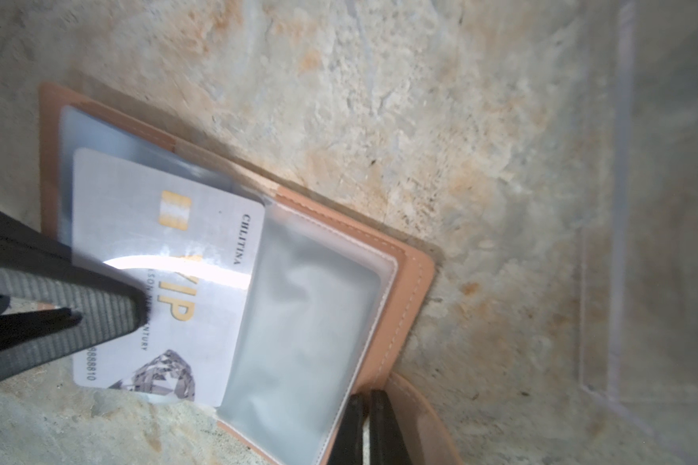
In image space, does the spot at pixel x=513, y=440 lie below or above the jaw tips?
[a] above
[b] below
b
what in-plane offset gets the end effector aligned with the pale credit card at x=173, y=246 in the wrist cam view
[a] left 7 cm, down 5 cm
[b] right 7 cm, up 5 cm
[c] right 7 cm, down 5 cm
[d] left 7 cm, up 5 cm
d
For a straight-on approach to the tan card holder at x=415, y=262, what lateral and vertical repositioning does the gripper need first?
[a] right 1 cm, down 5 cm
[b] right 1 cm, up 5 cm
b
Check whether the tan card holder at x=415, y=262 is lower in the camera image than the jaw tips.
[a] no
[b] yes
a
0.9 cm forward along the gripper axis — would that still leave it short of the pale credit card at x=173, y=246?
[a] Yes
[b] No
a
